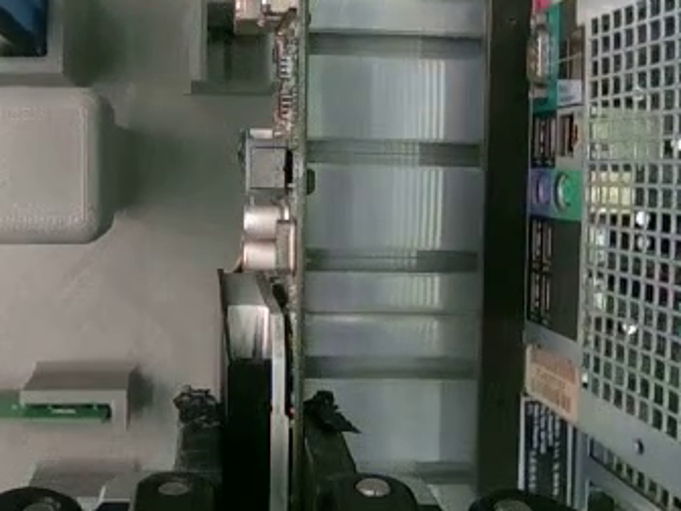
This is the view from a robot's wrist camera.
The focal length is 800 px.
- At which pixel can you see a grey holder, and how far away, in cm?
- [145, 90], 27.5 cm
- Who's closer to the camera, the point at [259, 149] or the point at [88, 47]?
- The point at [259, 149].
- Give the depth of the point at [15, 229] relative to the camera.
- Around 14.0 cm.
